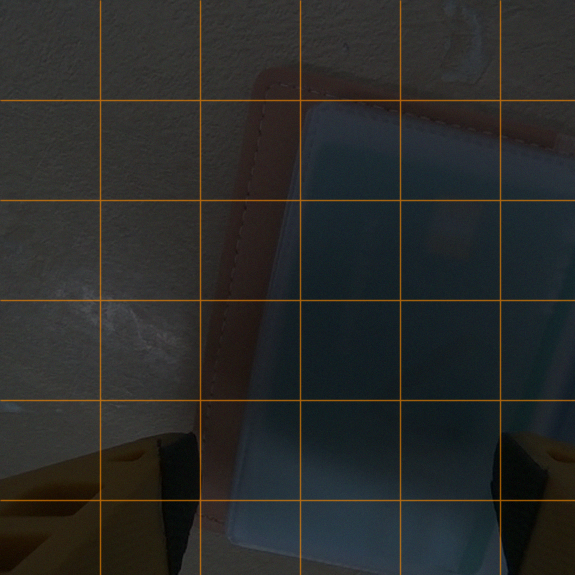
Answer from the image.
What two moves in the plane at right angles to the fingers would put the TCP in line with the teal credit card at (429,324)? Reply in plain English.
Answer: Go 1.6 cm right and 2.3 cm up.
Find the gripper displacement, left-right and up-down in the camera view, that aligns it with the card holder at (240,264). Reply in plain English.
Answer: Translate 2.2 cm left and 3.2 cm up.
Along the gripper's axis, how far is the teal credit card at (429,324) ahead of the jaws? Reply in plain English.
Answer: 1.2 cm ahead.
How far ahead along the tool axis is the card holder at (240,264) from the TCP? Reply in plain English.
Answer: Around 2.2 cm forward.
